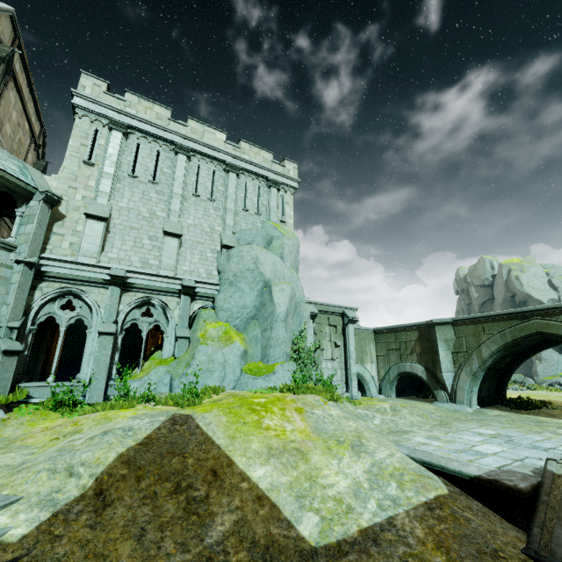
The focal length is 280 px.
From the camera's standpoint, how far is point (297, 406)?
9.63m

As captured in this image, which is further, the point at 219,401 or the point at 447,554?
the point at 219,401

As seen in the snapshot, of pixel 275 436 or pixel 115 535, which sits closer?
pixel 115 535

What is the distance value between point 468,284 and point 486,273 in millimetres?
7249

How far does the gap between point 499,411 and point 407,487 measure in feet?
39.9

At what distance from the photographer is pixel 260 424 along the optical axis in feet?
26.3

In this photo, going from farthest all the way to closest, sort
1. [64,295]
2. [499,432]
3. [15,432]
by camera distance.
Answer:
[64,295]
[499,432]
[15,432]

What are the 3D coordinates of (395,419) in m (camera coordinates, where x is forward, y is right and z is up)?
(11.37, 4.64, -5.59)

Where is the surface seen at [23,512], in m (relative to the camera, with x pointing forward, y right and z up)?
(4.32, -3.96, -3.55)

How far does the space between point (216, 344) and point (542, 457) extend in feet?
37.7

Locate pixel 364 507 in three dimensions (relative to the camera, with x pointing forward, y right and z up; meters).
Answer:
(5.54, 1.65, -4.48)

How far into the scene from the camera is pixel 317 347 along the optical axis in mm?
18000

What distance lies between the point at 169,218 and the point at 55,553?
14.0 meters

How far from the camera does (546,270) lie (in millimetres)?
40125

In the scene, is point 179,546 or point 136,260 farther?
point 136,260

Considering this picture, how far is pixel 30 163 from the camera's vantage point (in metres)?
22.1

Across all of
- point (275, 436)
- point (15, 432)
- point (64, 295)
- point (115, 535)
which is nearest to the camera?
point (115, 535)

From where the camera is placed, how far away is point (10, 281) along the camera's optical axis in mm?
10984

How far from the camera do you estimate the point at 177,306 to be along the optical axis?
14.5 m

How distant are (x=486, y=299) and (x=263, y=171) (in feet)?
155

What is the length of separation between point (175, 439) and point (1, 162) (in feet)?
43.2

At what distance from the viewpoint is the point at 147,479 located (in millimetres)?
5512

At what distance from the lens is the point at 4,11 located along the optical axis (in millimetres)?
14797
